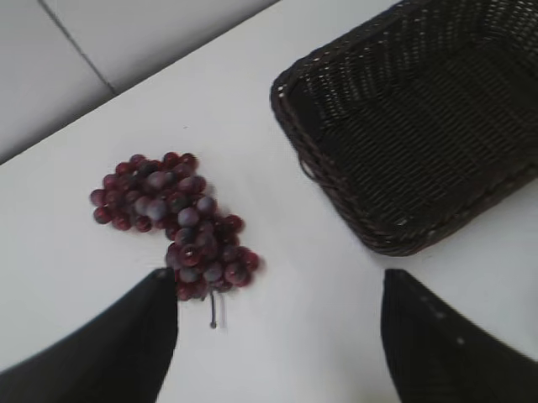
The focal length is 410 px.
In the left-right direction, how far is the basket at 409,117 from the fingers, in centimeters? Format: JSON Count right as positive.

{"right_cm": 14.3}

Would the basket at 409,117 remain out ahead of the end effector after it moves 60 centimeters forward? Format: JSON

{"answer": false}

